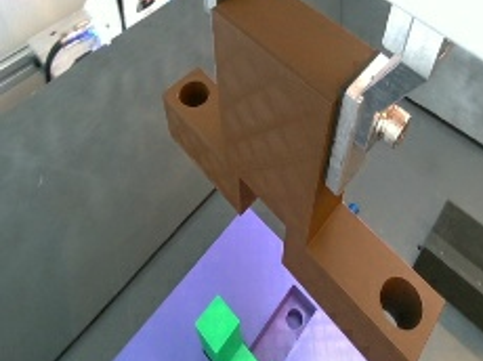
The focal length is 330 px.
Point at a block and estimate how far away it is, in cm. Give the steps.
Pixel: (219, 328)
Edge pixels: (206, 312), (234, 353)
Span in pixels = √((234 - 206)² + (353 - 312)²) = 50 px
Physical span ≈ 4.5 cm
Distance = focal length · physical span / span in pixels = 330 · 4.5 / 50 = 29.7 cm
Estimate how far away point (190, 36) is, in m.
0.48
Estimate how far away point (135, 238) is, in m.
0.44
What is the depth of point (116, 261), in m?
0.43
